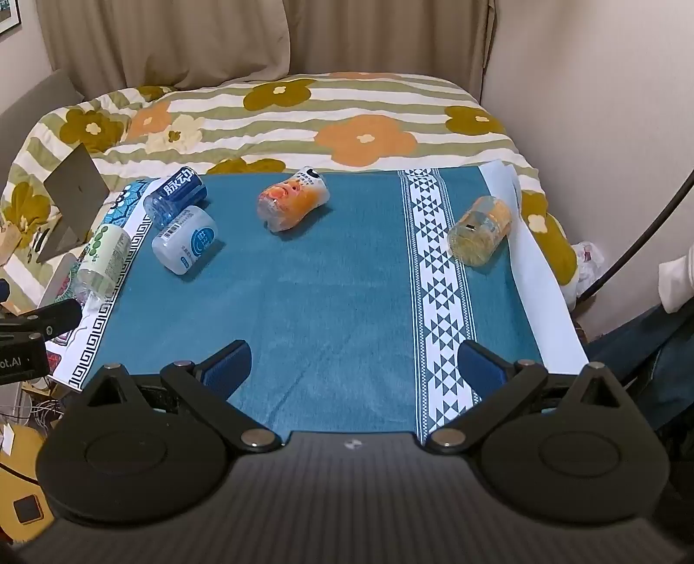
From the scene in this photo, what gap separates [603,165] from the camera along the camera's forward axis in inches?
24.25

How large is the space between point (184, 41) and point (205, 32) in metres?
0.129

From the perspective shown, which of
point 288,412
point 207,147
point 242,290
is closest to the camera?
point 288,412

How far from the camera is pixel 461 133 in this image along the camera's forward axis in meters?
0.902

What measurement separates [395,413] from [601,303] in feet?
2.468

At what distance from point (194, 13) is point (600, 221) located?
173.4 cm

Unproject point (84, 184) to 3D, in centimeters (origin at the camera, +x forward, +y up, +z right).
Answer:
(71.2, 26.5, -82.0)

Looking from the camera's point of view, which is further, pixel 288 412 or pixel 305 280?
pixel 305 280

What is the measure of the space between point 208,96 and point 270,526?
1453 mm

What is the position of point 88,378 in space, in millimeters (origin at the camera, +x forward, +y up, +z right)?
(293, -137, -336)

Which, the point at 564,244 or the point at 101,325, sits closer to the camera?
the point at 101,325

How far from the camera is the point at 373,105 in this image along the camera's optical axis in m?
1.006

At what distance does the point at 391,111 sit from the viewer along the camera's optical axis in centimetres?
98.6

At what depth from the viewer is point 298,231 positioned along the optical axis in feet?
1.409

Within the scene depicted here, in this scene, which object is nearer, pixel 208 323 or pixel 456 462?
pixel 456 462

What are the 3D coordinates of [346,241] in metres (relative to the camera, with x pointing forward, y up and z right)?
(0.420, 0.039, -0.006)

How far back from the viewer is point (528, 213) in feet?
1.911

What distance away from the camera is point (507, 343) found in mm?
329

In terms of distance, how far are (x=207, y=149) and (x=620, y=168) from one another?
1.190 meters

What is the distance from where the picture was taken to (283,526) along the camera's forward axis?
3.6 cm

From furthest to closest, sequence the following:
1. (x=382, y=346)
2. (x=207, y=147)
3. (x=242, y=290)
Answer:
1. (x=207, y=147)
2. (x=242, y=290)
3. (x=382, y=346)

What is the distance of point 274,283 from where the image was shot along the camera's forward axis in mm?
382

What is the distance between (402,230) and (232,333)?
0.253 m
